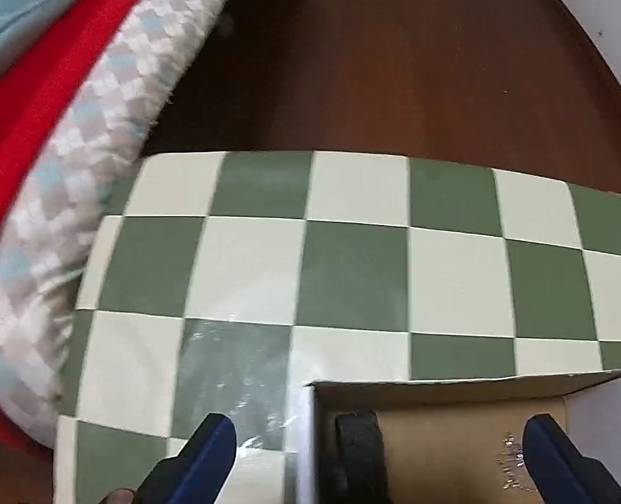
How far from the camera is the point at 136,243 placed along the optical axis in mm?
283

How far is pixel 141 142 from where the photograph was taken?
39.9cm

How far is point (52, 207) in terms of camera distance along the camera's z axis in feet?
0.98

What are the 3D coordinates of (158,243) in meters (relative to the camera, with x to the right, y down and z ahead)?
(-0.114, -0.009, 0.282)

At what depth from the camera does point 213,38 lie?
1159 mm

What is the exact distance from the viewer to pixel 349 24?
1.18 meters

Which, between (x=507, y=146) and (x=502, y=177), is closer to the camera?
(x=502, y=177)

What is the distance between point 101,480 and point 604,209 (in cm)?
46.0

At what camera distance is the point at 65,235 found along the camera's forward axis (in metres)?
0.30

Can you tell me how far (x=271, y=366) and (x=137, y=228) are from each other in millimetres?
154

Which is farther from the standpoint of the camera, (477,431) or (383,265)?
(383,265)

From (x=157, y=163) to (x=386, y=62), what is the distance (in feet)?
3.12

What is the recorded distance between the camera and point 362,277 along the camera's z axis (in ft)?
0.86

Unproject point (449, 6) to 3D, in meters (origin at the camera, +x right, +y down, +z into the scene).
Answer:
(0.493, -1.003, 1.276)

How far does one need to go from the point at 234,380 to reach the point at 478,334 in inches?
6.37

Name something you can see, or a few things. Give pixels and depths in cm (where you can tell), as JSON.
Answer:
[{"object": "black band", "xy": [361, 469]}, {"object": "thin silver chain", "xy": [509, 462]}, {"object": "bed", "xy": [21, 129]}, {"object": "green-and-white checkered table", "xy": [374, 270], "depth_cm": 26.3}]

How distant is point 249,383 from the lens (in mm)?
232

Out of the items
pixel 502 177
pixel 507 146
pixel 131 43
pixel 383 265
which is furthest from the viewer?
pixel 507 146
